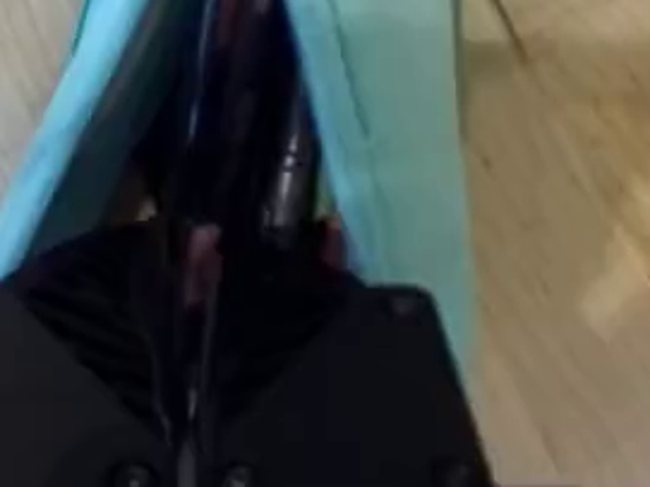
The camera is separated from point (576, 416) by 27.0 cm.
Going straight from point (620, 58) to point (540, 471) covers 11.9 cm.
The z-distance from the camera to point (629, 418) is 26.9 cm.
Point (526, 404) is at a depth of 27.0 cm.
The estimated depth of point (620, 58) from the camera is 24.8 cm.
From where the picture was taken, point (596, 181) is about 25.5 cm away.
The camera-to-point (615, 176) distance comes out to 25.4 cm.
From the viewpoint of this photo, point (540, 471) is 27.4 cm away.
